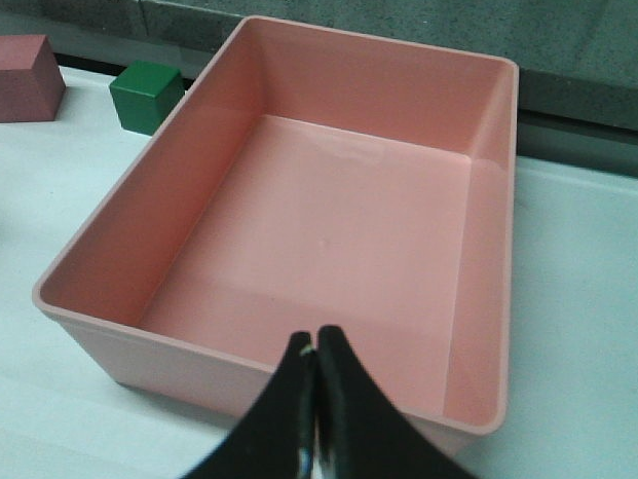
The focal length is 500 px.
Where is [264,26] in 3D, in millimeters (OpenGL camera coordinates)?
(-49, 190, -449)

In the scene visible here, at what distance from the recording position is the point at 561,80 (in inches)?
16.99

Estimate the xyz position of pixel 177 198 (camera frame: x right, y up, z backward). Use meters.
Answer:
(-0.107, 0.031, -0.382)

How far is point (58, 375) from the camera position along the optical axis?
337 millimetres

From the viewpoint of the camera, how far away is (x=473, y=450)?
0.323 meters

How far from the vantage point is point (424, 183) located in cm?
46.8

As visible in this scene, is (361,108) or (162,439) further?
(361,108)

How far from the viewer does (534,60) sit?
44.2 cm

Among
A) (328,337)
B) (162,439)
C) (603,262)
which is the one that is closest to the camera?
(328,337)

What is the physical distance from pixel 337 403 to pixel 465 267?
324mm

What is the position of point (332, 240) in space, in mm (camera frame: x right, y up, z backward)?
(11, 0, -419)

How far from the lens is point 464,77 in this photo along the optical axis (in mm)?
440

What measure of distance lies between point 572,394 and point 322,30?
345 millimetres

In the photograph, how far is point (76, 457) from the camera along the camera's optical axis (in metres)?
0.305

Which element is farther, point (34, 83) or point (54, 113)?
point (54, 113)

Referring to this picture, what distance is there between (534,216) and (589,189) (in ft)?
0.231

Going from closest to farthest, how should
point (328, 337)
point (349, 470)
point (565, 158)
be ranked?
point (349, 470) → point (328, 337) → point (565, 158)

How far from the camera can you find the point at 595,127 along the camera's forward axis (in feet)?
1.553

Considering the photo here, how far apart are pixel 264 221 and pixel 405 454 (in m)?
0.367

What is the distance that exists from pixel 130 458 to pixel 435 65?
0.377 m

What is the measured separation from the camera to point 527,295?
0.400 meters

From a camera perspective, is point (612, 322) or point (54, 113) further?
point (54, 113)

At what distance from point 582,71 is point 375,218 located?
214 mm
